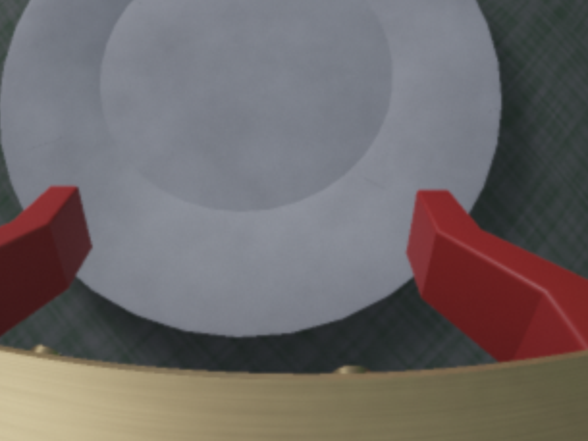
The image puts the plate at x=251, y=101 at a depth of 217 millimeters.
The point at x=409, y=68 is at a depth of 220 millimeters.
From the point at x=409, y=68 to the plate at x=251, y=101 it is 83 millimeters.
As far as I can tell, the point at x=53, y=83 is 207 millimeters from the camera.
The distance between the camera and the point at x=427, y=311 comes out to 212 millimeters.
Looking through the camera, the point at x=561, y=12 is about 238 millimeters away.
